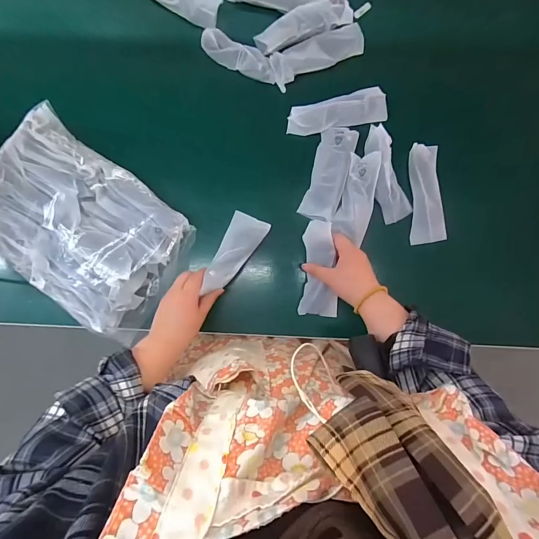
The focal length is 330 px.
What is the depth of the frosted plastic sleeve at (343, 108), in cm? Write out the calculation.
Edge pixels: (287, 121), (386, 103)
Real size ≈ 15.2 cm
Size in pixels = √((386 - 287)² + (121 - 103)²) = 101 px
Depth = focal length · real size / size in pixels = 330 · 15.2 / 101 = 49.7 cm
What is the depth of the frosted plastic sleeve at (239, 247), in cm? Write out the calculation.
Edge pixels: (243, 212), (202, 295)
Real size ≈ 14.0 cm
Size in pixels = √((243 - 202)² + (295 - 212)²) = 93 px
Depth = focal length · real size / size in pixels = 330 · 14.0 / 93 = 49.7 cm
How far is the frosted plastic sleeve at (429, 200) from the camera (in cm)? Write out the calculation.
Edge pixels: (422, 144), (425, 244)
Real size ≈ 15.3 cm
Size in pixels = √((425 - 422)² + (244 - 144)²) = 100 px
Depth = focal length · real size / size in pixels = 330 · 15.3 / 100 = 50.5 cm
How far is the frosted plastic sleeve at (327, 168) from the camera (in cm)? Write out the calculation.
Edge pixels: (343, 127), (314, 219)
Real size ≈ 14.9 cm
Size in pixels = √((343 - 314)² + (219 - 127)²) = 96 px
Depth = focal length · real size / size in pixels = 330 · 14.9 / 96 = 51.2 cm
